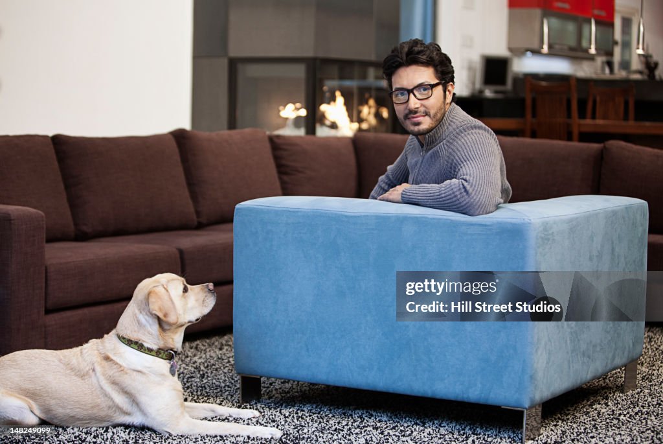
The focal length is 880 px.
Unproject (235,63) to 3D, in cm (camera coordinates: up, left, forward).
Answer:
(127, 77, 711)

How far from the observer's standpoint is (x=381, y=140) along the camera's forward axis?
4.87m

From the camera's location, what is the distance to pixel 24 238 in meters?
2.91

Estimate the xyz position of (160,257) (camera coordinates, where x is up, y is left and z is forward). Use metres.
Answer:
(-0.14, 0.68, 3.52)

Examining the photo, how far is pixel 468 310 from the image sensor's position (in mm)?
2311

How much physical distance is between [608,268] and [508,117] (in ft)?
21.9

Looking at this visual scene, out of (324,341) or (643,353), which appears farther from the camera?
(643,353)

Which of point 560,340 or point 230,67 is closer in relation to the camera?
point 560,340

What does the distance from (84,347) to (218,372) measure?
0.68 meters

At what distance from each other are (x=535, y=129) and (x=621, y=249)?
16.8ft

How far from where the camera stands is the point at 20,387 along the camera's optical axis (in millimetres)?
2369

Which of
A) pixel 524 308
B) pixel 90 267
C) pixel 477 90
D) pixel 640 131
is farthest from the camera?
pixel 477 90

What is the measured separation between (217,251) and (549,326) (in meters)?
1.82

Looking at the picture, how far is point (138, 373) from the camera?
238 cm

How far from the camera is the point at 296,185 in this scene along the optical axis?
15.5ft

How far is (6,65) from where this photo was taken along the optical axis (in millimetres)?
4453

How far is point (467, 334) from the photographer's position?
91.1 inches

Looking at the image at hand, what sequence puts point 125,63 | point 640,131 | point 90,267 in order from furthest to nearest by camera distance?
point 640,131 > point 125,63 > point 90,267

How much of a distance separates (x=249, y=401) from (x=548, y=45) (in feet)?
28.4

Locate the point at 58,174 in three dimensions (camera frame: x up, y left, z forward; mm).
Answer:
(204, 1160, 3758)

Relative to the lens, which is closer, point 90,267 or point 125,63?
point 90,267

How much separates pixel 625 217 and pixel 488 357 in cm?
69

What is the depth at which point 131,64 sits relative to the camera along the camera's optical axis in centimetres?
512
